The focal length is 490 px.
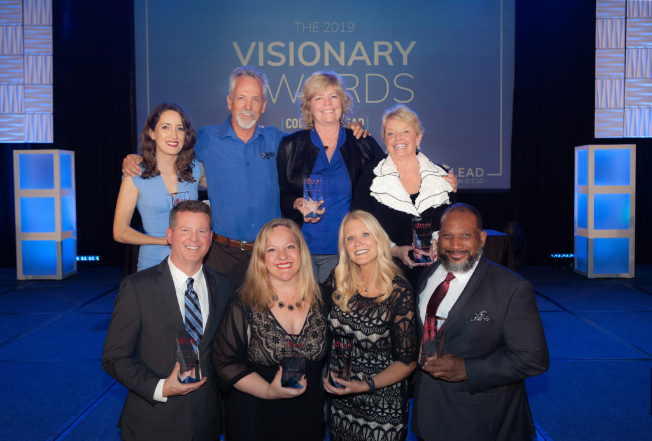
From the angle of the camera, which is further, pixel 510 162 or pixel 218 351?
pixel 510 162

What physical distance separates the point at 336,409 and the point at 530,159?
23.8ft

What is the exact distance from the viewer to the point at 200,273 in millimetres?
2160

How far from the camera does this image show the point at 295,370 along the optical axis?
168 cm

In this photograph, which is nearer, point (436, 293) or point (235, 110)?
point (436, 293)

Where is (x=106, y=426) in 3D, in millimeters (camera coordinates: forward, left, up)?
(3059, 1379, -1291)

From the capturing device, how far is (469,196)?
822 centimetres

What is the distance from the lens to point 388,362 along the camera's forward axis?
2066mm

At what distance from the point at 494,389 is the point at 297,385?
806 millimetres

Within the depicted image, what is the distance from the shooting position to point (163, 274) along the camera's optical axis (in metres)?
2.04

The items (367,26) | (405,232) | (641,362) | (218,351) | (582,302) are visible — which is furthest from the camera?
(367,26)

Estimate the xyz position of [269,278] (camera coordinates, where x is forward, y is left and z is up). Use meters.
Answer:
(2.15, 0.25, -0.26)

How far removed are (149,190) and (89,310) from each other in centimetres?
370

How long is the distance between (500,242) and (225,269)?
12.8 ft

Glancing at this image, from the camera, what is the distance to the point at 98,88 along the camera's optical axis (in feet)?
27.0

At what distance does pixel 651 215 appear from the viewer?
8.73 meters

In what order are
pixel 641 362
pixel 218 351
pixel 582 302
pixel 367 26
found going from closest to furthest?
pixel 218 351 → pixel 641 362 → pixel 582 302 → pixel 367 26

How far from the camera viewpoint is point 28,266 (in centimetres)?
754

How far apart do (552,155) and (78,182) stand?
8198 mm

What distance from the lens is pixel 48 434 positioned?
9.66ft

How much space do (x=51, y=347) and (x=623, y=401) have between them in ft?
15.3

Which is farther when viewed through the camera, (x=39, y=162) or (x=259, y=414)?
(x=39, y=162)

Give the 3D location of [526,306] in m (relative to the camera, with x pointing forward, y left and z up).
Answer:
(1.89, -0.78, -0.33)
